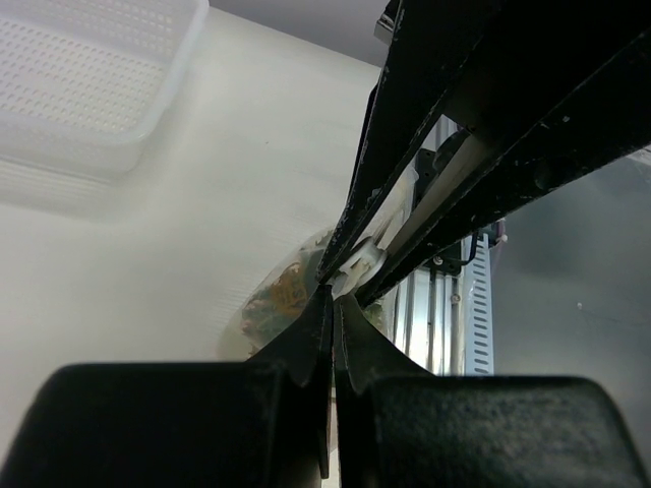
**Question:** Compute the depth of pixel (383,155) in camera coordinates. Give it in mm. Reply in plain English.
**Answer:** Measured from the camera, pixel (383,155) is 107 millimetres away.

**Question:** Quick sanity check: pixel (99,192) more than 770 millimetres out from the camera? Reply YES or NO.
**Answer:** NO

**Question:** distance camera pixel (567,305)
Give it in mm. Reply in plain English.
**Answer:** The range from the camera to pixel (567,305) is 553 millimetres.

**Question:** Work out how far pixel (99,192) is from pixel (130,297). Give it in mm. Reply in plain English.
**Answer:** A straight line from pixel (99,192) to pixel (130,297) would be 131 millimetres long.

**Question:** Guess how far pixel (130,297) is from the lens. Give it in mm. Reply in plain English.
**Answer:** Pixel (130,297) lies at roughly 401 millimetres from the camera.

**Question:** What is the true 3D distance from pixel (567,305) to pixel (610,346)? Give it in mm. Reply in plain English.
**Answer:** As the crow flies, pixel (567,305) to pixel (610,346) is 78 millimetres.

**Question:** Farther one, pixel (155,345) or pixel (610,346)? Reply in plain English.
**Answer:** Of pixel (155,345) and pixel (610,346), the one sitting further away is pixel (610,346).

